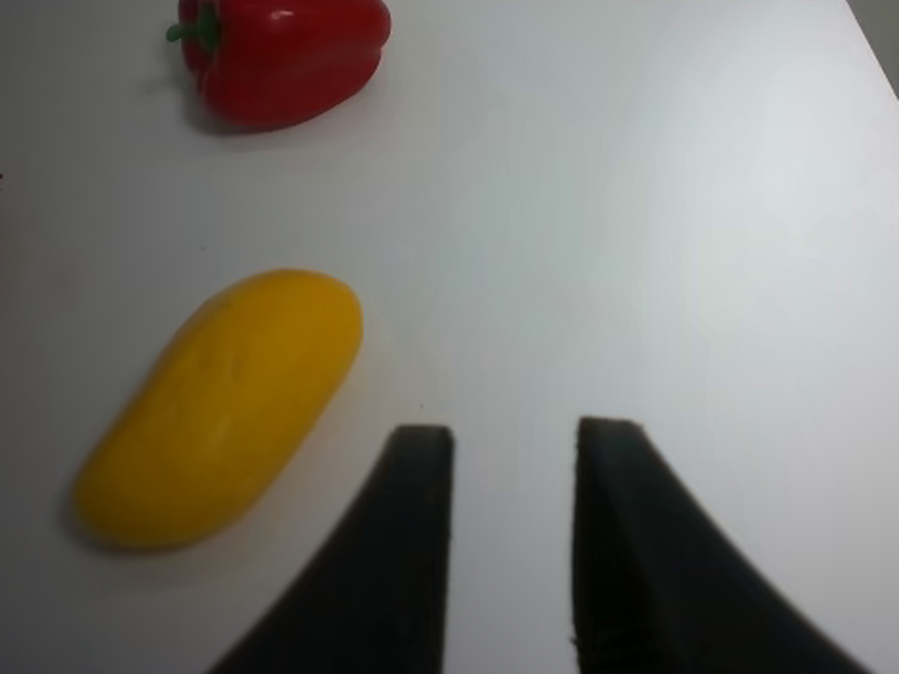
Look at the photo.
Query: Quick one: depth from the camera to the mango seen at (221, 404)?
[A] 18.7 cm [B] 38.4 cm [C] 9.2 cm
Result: B
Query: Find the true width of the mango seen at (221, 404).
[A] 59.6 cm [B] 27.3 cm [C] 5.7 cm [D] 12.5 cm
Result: C
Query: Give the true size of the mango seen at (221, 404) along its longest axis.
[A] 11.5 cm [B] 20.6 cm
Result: A
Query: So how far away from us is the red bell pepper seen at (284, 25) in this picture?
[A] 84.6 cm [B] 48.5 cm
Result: B
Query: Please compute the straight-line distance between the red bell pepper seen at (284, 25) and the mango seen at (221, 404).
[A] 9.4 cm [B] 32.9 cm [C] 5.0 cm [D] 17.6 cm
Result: D
